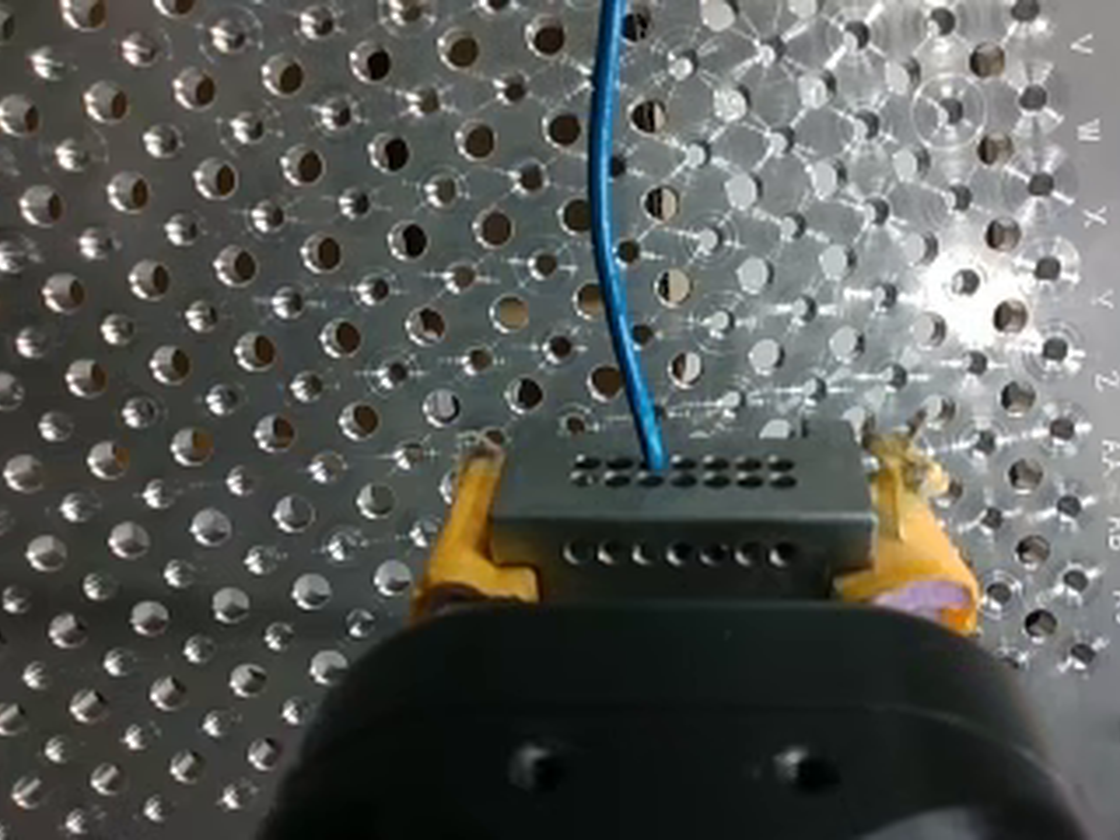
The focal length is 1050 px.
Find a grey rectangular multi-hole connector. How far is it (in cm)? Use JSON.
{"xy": [736, 526], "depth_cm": 11.8}
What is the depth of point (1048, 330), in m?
0.27
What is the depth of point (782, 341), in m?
0.27
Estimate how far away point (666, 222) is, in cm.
26.1
